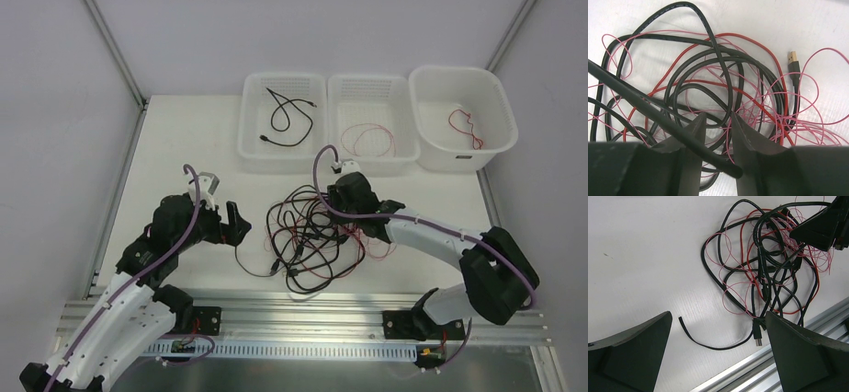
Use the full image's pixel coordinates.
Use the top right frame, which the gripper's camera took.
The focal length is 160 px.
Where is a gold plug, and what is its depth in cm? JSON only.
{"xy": [792, 60], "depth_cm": 18.7}
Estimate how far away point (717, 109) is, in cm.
21.0
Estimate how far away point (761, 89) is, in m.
0.195
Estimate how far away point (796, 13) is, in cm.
18.6
